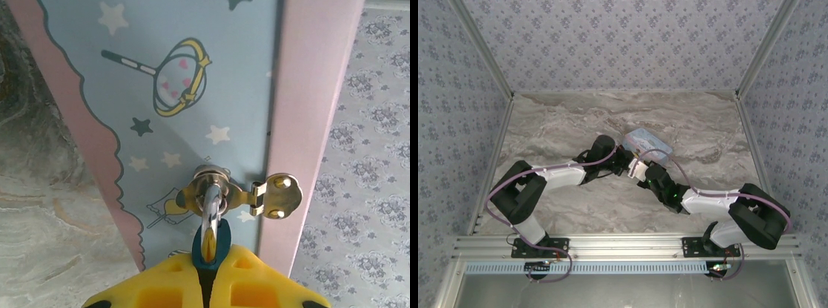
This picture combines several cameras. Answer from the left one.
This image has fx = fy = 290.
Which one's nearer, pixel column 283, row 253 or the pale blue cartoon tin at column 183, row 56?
The pale blue cartoon tin at column 183, row 56.
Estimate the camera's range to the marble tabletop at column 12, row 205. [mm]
135 mm.
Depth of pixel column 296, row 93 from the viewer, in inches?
2.6 in.
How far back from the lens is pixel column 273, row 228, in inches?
4.1 in.
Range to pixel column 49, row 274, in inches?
6.5 in.
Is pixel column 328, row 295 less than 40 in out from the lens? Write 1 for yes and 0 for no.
1
